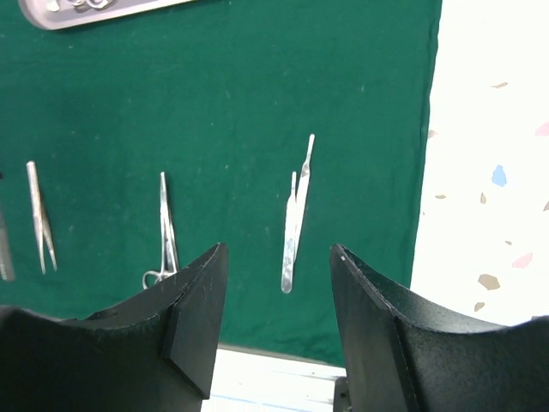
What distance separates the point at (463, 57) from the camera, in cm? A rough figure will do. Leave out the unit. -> 28
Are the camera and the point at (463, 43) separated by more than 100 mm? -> yes
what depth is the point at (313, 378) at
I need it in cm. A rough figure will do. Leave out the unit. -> 37
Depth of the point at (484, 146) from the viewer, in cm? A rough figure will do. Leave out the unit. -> 30
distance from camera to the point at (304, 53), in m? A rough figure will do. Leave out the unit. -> 0.31
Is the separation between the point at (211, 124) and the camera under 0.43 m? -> yes
